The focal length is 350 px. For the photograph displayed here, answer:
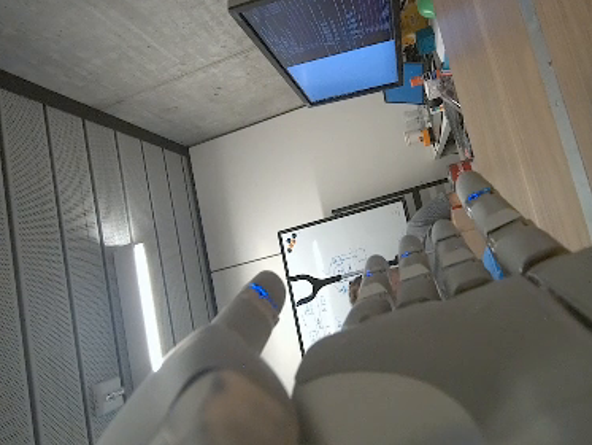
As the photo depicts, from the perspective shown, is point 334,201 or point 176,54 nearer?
point 176,54

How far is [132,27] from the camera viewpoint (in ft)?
4.764

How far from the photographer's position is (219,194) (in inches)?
102.14

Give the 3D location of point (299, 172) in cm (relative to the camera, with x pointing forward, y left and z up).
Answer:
(239.2, -3.0, 31.4)

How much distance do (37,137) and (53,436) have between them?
1.129 m

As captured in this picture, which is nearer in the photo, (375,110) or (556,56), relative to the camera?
(556,56)

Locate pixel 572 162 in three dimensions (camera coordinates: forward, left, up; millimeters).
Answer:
(227, -191, 38)

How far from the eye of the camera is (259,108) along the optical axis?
2.372 m

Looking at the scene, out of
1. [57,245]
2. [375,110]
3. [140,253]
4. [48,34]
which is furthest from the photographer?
[375,110]

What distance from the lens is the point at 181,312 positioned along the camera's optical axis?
7.270 feet

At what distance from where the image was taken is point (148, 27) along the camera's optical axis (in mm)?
1468

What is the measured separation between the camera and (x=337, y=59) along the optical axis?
1058 mm

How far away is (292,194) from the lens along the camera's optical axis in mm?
2397

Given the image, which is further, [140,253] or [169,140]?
[169,140]

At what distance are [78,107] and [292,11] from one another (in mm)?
1532

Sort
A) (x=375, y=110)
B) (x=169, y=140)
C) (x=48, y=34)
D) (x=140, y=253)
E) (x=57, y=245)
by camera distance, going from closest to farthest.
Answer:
(x=48, y=34)
(x=57, y=245)
(x=140, y=253)
(x=375, y=110)
(x=169, y=140)

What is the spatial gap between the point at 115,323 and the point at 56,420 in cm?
42.3

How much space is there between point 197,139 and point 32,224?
1284mm

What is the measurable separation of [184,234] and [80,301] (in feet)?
2.782

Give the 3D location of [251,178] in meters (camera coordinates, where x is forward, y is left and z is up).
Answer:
(2.518, 0.304, 0.285)

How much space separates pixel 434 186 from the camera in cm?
190.0

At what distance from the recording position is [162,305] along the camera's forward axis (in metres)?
2.083

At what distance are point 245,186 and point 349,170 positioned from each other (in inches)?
29.94
